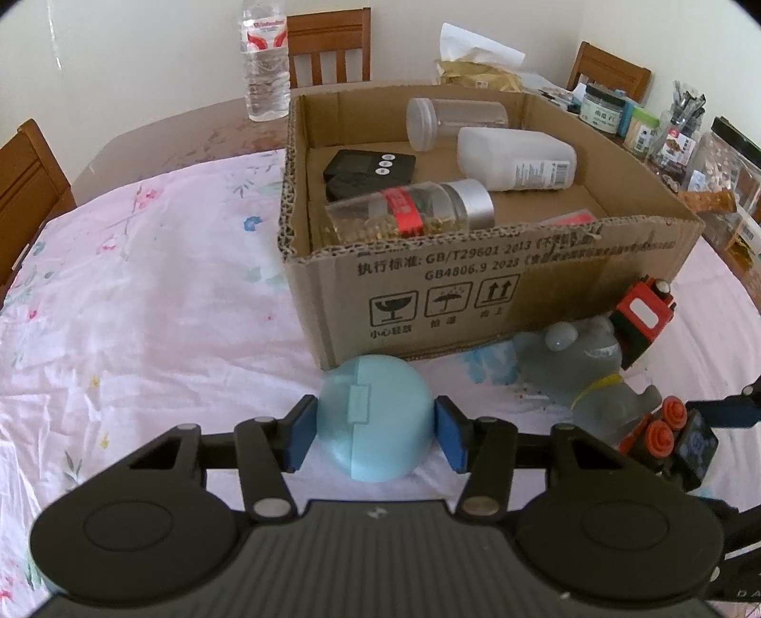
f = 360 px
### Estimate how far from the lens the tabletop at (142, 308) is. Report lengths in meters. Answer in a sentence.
The distance from the camera to the tabletop at (142, 308) is 0.197 meters.

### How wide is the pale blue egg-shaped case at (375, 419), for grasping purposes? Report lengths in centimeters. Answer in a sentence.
Edge to edge, the pale blue egg-shaped case at (375, 419) spans 4.6 centimeters.

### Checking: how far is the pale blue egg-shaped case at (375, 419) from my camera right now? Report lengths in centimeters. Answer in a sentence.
The range from the camera to the pale blue egg-shaped case at (375, 419) is 12.9 centimeters.

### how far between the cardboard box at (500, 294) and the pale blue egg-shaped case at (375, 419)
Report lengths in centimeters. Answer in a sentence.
In the real scene, the cardboard box at (500, 294) and the pale blue egg-shaped case at (375, 419) are separated by 7.8 centimeters, point to point.

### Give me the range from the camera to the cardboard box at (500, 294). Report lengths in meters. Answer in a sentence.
Along the camera's viewing axis, the cardboard box at (500, 294) is 0.154 meters out.

